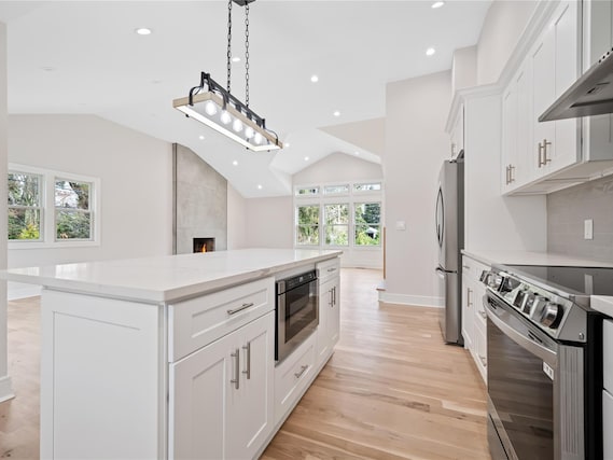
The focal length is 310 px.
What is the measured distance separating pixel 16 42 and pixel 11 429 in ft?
9.73

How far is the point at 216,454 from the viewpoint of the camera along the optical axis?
3.67 feet

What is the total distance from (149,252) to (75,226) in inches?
67.5

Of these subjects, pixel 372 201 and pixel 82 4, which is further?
pixel 372 201

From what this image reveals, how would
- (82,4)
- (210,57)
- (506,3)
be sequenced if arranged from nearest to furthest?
(82,4), (506,3), (210,57)

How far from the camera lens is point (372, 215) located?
32.3 ft

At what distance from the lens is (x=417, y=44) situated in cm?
380

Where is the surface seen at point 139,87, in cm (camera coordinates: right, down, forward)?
(-227, -193, 420)

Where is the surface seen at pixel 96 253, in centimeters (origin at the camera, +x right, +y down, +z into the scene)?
(-412, 46, 605)

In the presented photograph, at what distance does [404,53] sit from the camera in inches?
156

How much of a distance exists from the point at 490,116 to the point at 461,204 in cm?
78

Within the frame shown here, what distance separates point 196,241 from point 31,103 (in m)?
5.02

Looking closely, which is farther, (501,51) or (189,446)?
(501,51)

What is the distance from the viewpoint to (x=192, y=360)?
998 mm

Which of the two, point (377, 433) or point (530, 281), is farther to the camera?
point (377, 433)

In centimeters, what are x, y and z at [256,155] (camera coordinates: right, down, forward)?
(-134, -200, 837)

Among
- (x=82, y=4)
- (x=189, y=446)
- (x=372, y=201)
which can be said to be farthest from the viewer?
(x=372, y=201)

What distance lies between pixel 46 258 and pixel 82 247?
61cm

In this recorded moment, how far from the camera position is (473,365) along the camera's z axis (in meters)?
2.55

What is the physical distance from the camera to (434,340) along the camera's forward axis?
3.10 meters

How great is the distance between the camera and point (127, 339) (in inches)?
38.6

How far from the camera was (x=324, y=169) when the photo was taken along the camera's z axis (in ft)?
33.9

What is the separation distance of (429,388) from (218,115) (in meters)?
2.45
